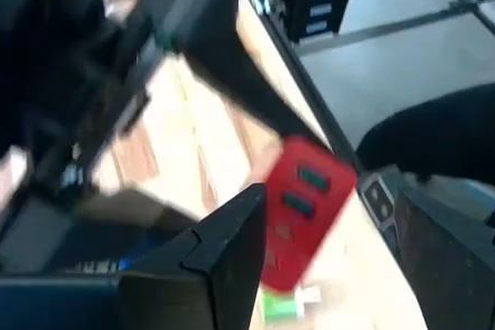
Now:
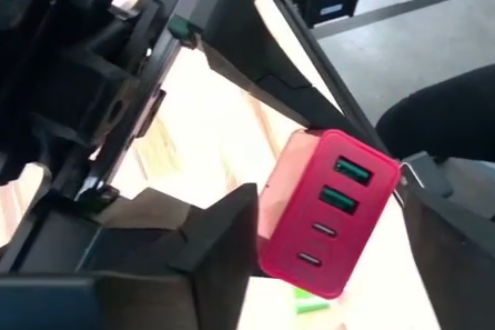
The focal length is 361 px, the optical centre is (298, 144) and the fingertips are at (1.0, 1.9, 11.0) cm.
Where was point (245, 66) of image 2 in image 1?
[224, 76]
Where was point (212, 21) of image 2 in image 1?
[194, 35]
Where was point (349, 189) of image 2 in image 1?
[309, 194]
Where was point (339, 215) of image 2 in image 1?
[300, 219]
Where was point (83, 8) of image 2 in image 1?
[75, 16]
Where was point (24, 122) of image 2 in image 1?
[14, 113]
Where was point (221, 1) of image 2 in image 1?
[203, 18]
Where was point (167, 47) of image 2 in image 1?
[152, 56]
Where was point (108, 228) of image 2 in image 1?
[83, 221]
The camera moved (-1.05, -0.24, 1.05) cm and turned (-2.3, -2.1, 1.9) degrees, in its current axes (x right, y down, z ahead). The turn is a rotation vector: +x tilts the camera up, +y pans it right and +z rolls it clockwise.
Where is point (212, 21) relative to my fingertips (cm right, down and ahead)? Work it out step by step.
In image 1: (194, 35)
Lens distortion: small
With the camera's turn undone = (194, 35) rotated by (2.3, 2.1, -1.9) degrees = (203, 23)
Shift in x = 203 - 212 = -9 px, too small to triangulate
Depth by eye ≈ 10.5 cm
Right of the camera = (x - centre x) · depth / focal length = (212 - 298) · 10.5 / 361 = -2.5 cm
Down from the camera = (y - centre y) · depth / focal length = (21 - 144) · 10.5 / 361 = -3.6 cm
From the fingertips = (right, down, depth) - fingertips = (-2.5, -3.6, 10.5) - (1.0, 1.9, 11.0) = (-3.5, -5.5, -0.5) cm
Between the fingers? no
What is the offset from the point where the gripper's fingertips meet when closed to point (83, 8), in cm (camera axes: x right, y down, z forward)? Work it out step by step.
In image 1: (75, 16)
Lens distortion: too large to triangulate
Depth by eye ≈ 9.4 cm
Right of the camera = (x - centre x) · depth / focal length = (83 - 298) · 9.4 / 361 = -5.6 cm
Down from the camera = (y - centre y) · depth / focal length = (8 - 144) · 9.4 / 361 = -3.5 cm
From the fingertips = (right, down, depth) - fingertips = (-5.6, -3.5, 9.4) - (1.0, 1.9, 11.0) = (-6.6, -5.4, -1.6) cm
Between the fingers? no
